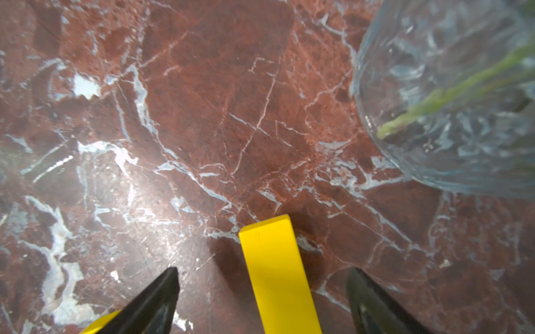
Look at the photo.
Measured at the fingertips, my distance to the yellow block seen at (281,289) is 2 centimetres.
